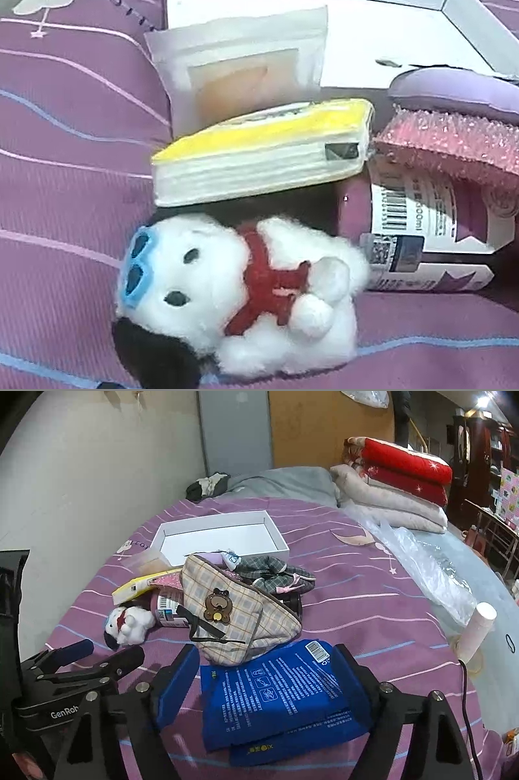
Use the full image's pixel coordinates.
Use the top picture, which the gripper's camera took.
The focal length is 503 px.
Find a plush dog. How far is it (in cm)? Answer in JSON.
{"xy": [239, 291], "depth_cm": 13.5}
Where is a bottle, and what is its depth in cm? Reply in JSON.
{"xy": [419, 233], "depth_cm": 17.8}
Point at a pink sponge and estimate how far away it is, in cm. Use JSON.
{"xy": [469, 149], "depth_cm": 16.5}
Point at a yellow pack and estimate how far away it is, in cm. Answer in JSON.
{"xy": [254, 153], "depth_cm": 14.3}
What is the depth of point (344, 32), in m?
0.355
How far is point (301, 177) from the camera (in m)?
0.144
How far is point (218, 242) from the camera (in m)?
0.140
